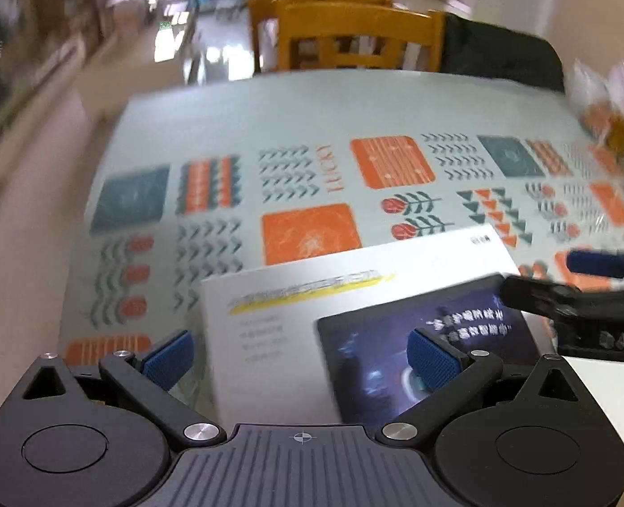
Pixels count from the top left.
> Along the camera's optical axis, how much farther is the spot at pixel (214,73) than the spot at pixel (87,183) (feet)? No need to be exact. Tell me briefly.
Close to 2 ft.
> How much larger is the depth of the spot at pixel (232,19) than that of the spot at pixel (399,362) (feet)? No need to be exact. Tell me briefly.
Roughly 9 ft farther from the camera.
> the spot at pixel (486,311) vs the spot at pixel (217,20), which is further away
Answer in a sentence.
The more distant is the spot at pixel (217,20).
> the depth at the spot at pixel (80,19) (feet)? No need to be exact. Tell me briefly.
7 ft.
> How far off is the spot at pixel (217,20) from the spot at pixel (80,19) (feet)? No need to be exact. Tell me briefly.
Approximately 5 ft.
